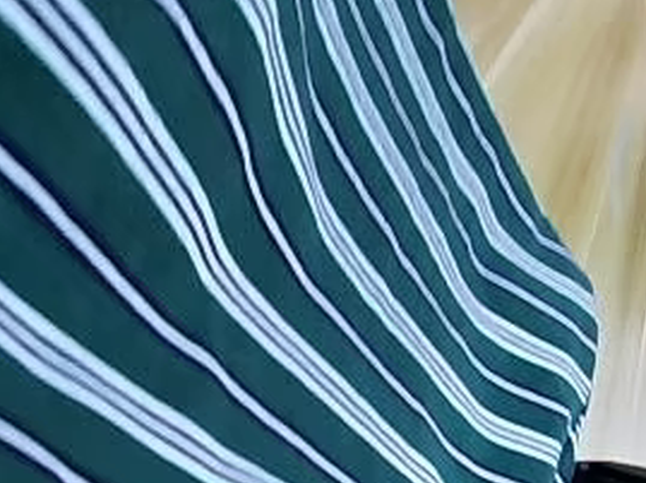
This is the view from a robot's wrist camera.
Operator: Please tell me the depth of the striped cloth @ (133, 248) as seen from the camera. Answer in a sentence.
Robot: From where the picture was taken, the striped cloth @ (133, 248) is about 12.6 cm away.
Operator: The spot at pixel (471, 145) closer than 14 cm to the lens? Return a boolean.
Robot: False
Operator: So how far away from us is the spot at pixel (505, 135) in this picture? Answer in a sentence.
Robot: Relative to the camera, the spot at pixel (505, 135) sits at a depth of 29.8 cm.
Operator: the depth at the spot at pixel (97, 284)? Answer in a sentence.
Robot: The spot at pixel (97, 284) has a depth from the camera of 11.9 cm.
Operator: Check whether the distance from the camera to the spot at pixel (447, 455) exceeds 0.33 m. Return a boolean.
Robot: False
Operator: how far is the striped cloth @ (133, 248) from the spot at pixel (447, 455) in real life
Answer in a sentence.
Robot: The Euclidean distance from the spot at pixel (447, 455) to the striped cloth @ (133, 248) measures 13.9 cm.
